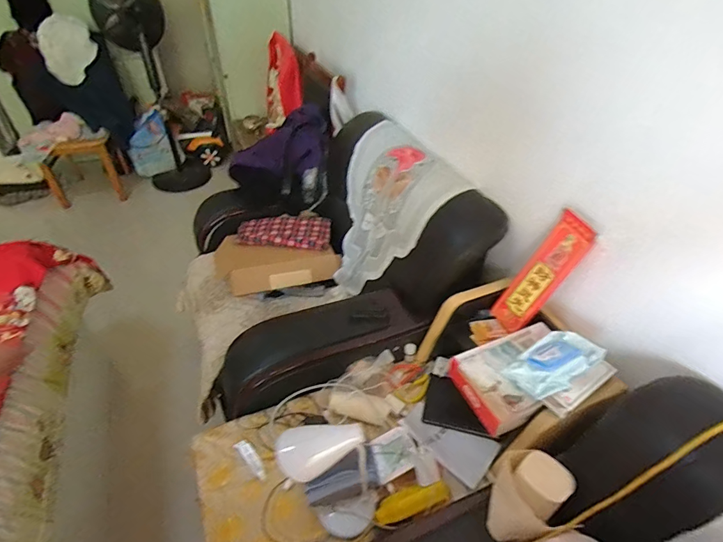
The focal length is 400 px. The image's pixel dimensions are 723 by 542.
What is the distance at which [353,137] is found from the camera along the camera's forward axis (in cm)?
155.5

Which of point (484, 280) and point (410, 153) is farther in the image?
point (410, 153)

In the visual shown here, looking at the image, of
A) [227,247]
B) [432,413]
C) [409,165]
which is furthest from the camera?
[227,247]

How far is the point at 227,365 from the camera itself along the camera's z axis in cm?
110.1

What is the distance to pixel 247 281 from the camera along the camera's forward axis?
1.346 m

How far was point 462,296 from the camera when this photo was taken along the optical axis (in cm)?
105.3

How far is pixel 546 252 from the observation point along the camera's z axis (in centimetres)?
91.7

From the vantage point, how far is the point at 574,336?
0.856 m

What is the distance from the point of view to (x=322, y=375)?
1068 millimetres

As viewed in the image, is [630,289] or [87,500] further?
[87,500]

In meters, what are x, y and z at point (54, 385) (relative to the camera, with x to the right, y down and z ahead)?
(-0.764, 0.284, 1.001)

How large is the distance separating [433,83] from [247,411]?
4.315 feet

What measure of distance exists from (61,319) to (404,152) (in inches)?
43.86

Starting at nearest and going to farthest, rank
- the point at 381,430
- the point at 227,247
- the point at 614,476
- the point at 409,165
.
1. the point at 614,476
2. the point at 381,430
3. the point at 409,165
4. the point at 227,247

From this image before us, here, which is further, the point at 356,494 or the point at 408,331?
the point at 408,331

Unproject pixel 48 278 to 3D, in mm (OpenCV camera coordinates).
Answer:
(-920, 23, 1183)

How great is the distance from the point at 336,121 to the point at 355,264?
65.7 centimetres

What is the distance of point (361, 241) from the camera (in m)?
1.367

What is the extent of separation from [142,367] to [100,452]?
0.341 meters

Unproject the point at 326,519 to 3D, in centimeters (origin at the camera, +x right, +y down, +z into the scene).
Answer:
(-7.3, 52.5, 85.1)

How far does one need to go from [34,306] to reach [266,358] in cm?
60.1

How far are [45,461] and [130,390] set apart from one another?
0.876 metres

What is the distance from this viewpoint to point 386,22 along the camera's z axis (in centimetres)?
154.5
